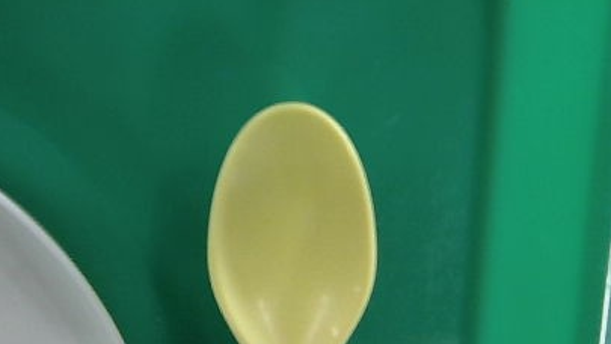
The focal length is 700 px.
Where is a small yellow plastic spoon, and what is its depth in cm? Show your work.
Location: (290, 224)
Edge pixels: (210, 272), (374, 272)
Apparent size = 374 - 210 = 164 px
True size: about 3.6 cm
Depth = focal length * true size / apparent size = 700 * 3.6 / 164 = 15.4 cm
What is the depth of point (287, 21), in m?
0.17
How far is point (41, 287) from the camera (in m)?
0.17
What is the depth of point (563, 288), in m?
0.18
